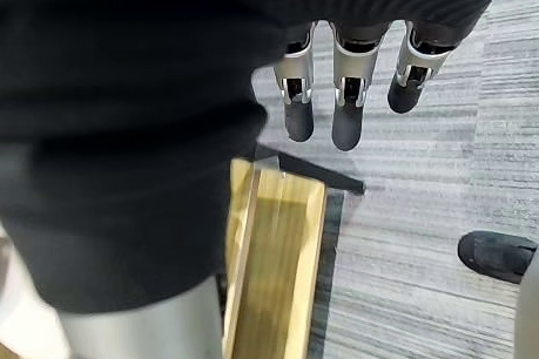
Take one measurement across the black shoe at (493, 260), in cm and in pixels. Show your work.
Actual size ≈ 6.2 cm
Edge pixels: (490, 276), (500, 234)
Size in the image = √((500 − 490)² + (276 − 234)²) = 43 px
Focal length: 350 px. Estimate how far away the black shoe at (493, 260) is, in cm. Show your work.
Depth = focal length × actual size / size in the image = 350 × 6.2 / 43 = 50.5 cm
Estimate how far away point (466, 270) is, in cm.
53.9
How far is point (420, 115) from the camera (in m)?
0.619
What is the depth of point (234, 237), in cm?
43.4
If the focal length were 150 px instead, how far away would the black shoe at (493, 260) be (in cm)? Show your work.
Depth = focal length × actual size / size in the image = 150 × 6.2 / 43 = 21.6 cm
